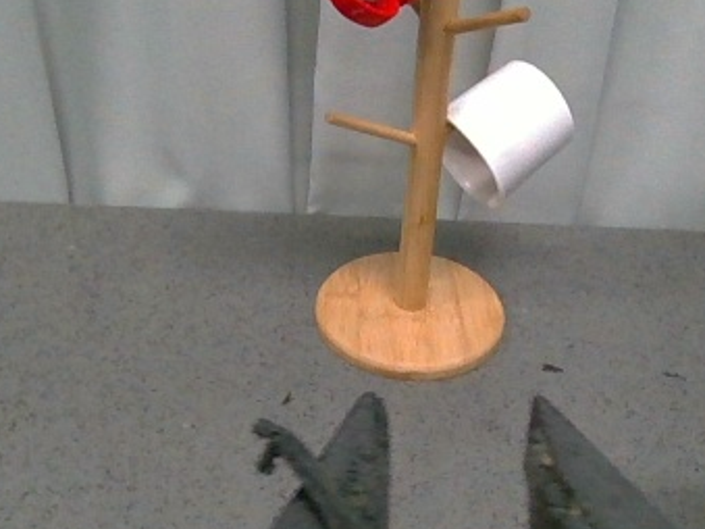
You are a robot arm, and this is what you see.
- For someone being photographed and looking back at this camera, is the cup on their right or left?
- Left
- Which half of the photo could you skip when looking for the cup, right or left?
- Left
